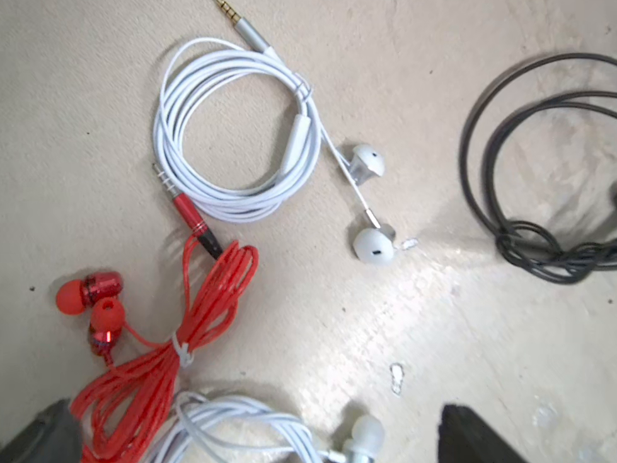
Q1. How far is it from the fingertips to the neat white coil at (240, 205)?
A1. approx 81 mm

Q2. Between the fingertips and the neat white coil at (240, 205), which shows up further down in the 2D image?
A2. the fingertips

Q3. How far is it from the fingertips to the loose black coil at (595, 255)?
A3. approx 161 mm

